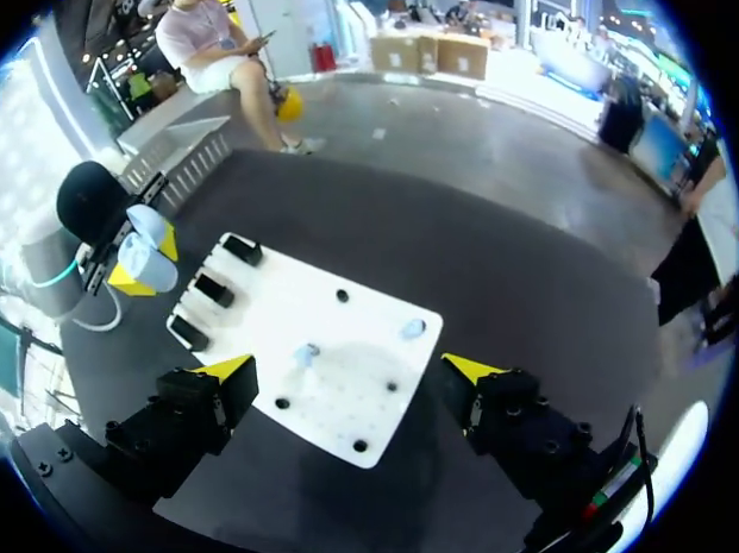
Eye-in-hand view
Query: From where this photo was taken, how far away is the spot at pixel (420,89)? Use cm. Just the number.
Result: 194.5
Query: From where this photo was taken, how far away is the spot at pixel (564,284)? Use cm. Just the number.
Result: 23.0
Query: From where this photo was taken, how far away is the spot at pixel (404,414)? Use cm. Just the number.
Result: 19.7
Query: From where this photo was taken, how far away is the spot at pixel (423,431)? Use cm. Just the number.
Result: 18.8
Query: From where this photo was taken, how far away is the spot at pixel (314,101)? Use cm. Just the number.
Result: 198.9
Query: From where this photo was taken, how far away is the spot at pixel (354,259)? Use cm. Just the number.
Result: 27.4
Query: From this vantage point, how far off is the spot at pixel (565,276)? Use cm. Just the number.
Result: 23.4
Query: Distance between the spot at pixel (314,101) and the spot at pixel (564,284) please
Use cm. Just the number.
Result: 257.1
